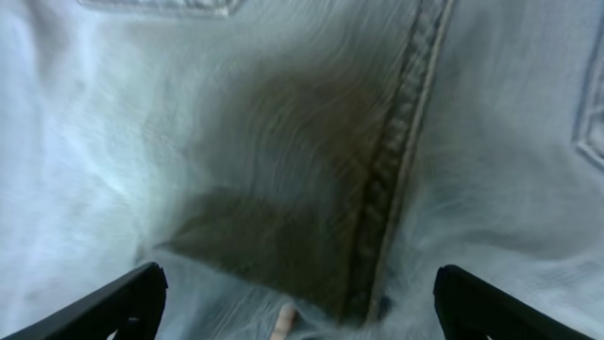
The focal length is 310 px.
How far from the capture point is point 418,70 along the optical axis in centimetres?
11.5

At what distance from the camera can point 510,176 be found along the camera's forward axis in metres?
0.117

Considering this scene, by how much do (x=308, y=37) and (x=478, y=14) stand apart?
6.3 cm

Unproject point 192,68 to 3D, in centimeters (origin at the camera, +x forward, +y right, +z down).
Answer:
(12.7, -4.4, -4.2)

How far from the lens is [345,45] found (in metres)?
0.118

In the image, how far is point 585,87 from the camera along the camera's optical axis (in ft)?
0.354

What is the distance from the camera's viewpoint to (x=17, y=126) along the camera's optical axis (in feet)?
0.480

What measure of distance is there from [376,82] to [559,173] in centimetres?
7.7

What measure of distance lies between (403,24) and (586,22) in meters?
0.060

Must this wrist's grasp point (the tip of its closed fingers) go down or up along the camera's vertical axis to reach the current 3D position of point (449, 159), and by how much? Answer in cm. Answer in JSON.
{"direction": "up", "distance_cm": 3.9}

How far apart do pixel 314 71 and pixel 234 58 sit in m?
0.033

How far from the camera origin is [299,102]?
12.3cm

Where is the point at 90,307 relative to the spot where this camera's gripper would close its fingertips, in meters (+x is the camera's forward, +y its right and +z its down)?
(-0.031, -0.044, -0.006)

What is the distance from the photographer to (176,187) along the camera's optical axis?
13.6 cm

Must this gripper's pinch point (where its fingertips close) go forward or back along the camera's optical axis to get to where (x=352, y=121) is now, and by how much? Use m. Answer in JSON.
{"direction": "forward", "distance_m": 0.026}

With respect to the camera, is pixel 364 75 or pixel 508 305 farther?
pixel 364 75

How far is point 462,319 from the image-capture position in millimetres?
81

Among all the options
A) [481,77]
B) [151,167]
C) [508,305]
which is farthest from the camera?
[151,167]

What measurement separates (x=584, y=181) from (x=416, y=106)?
6.9cm

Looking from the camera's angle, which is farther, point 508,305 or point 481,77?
point 481,77

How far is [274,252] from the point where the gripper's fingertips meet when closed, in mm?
36

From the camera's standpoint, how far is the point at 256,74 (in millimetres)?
124

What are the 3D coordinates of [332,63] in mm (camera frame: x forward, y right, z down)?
(119, 13, -41)

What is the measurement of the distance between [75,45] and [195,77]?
59 millimetres

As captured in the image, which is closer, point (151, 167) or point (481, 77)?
point (481, 77)

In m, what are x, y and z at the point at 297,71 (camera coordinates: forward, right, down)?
(0.121, -0.001, -0.039)

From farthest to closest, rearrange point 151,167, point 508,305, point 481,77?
1. point 151,167
2. point 481,77
3. point 508,305
